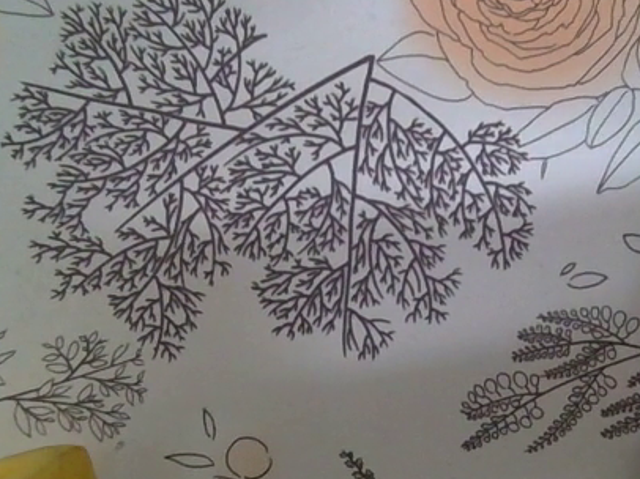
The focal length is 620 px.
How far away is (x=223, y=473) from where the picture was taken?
102mm

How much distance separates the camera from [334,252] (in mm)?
99

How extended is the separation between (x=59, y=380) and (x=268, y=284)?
3.8 centimetres

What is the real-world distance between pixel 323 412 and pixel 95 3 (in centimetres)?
7.6

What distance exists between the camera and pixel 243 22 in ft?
0.333

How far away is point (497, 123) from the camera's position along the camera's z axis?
3.77 inches

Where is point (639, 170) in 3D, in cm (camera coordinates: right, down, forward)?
(5.1, -1.1, 9.3)

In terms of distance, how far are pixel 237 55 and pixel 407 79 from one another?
28 millimetres

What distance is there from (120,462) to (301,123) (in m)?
0.063

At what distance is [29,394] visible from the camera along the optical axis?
106 mm

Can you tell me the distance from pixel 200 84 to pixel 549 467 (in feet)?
0.275

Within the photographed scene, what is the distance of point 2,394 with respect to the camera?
107mm

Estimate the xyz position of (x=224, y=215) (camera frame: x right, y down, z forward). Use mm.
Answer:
(-15, -4, 102)

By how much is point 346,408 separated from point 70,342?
0.153ft

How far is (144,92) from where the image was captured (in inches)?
4.08

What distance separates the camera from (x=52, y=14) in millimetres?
106

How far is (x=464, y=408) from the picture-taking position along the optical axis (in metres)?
0.097

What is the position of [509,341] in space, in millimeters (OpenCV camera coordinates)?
(30, 16, 96)
